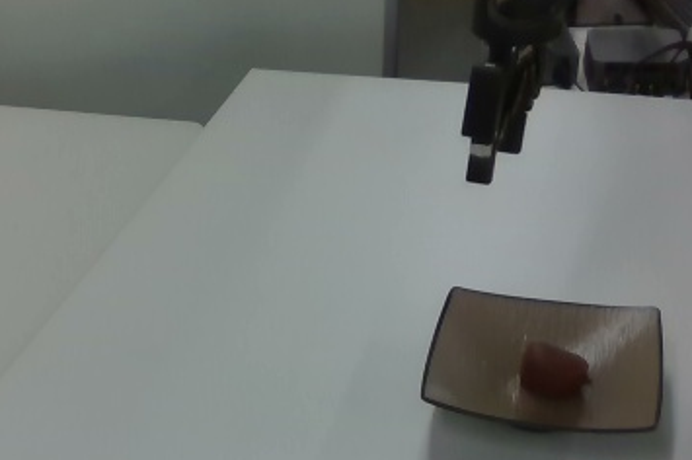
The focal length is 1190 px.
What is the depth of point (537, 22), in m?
0.96
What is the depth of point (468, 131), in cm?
98.2
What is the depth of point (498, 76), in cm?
95.7
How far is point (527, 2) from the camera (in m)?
0.95
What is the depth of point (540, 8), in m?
0.96
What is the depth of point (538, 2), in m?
0.95
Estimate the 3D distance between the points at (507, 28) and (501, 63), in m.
0.03
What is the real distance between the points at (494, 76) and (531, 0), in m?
0.07
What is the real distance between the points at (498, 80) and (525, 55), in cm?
7.3
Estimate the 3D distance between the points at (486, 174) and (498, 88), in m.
0.08
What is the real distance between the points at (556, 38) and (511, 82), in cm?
4.9
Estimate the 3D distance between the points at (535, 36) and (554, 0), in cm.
3.0
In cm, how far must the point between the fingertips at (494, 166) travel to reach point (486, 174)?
5.5
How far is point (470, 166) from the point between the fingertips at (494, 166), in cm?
5.9
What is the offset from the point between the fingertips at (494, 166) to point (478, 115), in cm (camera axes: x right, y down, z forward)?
-2.9, -3.1, -6.0
